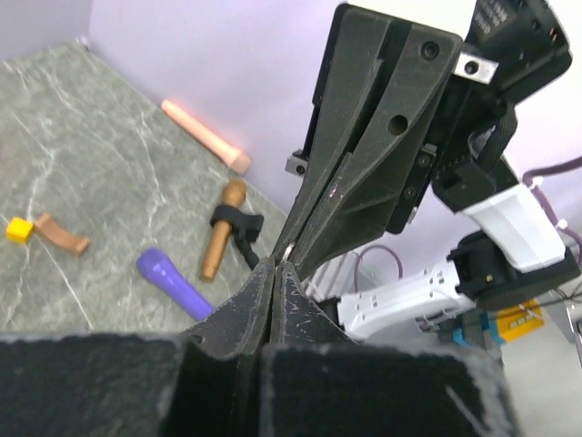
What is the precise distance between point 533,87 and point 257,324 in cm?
25.9

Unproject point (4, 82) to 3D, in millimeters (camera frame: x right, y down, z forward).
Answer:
(-508, -240, 693)

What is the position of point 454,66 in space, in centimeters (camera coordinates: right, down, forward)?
(7.2, -6.7, 17.1)

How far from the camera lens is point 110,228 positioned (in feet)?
2.15

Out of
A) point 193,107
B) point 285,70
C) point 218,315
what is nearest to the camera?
point 218,315

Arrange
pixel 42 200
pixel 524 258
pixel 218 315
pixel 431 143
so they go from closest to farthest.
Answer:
1. pixel 218 315
2. pixel 431 143
3. pixel 524 258
4. pixel 42 200

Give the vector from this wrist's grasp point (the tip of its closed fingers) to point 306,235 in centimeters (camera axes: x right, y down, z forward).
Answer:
(1.1, -1.2, 0.7)

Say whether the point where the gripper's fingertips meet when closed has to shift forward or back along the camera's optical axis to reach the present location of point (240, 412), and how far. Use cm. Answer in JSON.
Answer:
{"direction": "back", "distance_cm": 9.3}

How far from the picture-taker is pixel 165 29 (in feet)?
2.56

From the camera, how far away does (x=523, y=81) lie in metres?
0.25

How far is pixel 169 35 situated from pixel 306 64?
292 millimetres

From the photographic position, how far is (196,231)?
744mm

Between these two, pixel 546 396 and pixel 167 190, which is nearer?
pixel 167 190

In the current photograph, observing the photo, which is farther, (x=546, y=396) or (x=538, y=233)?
(x=546, y=396)

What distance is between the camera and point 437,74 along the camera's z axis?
0.16 metres

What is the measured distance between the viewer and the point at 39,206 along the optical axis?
24.12 inches

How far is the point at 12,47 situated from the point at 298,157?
75.6cm

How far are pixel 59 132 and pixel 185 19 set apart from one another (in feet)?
1.03

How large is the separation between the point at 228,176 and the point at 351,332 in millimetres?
439

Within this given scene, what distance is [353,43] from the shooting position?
0.566 ft

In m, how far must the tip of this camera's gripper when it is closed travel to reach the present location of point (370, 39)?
0.11

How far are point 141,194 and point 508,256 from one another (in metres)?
0.60

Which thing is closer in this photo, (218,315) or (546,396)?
(218,315)

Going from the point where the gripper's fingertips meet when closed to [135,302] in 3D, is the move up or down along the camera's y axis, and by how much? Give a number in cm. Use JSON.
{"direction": "down", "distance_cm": 11.3}

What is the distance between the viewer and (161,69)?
2.756 feet

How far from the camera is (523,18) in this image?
0.21 meters

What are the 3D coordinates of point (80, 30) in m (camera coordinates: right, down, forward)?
(-0.448, -0.399, 0.833)
